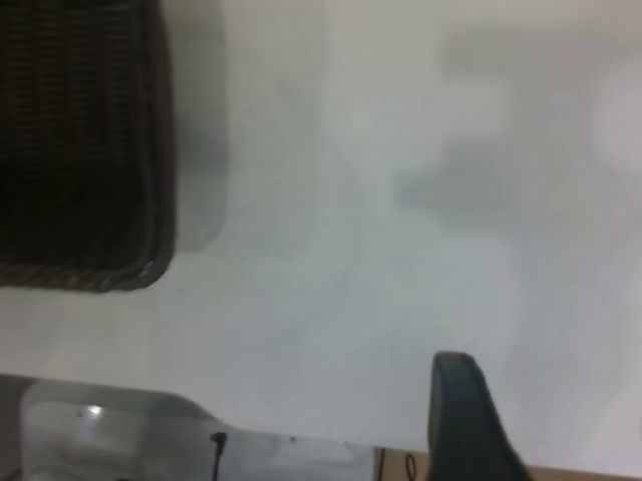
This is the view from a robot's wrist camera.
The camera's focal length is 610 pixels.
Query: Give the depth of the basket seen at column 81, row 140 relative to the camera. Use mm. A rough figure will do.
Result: 414mm
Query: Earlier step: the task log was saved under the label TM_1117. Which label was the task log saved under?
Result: TM_1117
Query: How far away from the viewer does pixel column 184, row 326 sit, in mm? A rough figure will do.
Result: 455mm
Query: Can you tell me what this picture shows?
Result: A blurry close view of a pale tabletop with part of a dark woven basket at the upper left, a dark gripper finger at the bottom and soft shadows across the surface.
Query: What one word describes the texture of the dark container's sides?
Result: Woven
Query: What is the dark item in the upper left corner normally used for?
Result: Holding or storing things
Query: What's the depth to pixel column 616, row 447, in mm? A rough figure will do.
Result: 430mm
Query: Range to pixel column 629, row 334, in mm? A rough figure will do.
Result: 410mm
